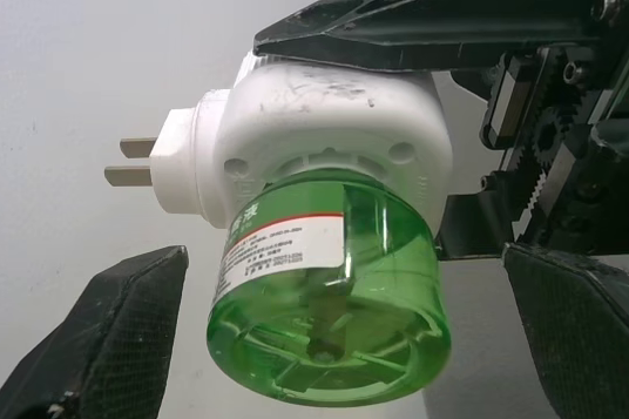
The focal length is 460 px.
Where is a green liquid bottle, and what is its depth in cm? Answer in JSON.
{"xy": [327, 317], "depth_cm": 8.0}
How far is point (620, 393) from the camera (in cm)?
6.5
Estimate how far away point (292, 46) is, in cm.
9.4
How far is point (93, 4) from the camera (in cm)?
25.0
